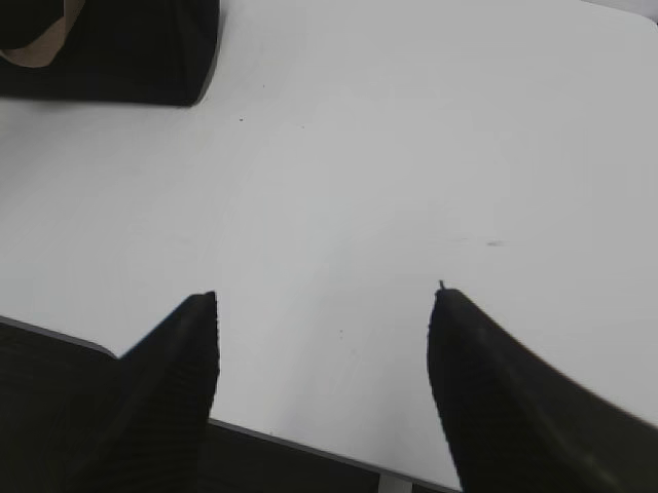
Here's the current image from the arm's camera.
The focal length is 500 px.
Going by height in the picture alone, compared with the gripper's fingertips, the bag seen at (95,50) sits higher.
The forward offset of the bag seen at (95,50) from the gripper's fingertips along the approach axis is 0.331 m.
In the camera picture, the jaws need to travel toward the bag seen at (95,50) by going up.
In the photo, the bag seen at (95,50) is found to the left of the gripper.
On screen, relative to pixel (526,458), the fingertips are higher.
